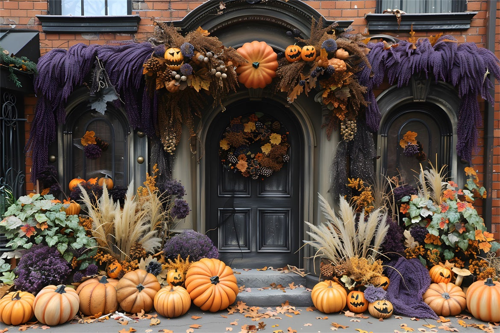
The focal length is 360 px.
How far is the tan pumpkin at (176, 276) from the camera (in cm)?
454.7
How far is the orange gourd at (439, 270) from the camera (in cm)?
469.5
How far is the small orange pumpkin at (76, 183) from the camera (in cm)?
524.6
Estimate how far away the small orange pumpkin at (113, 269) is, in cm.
464.5
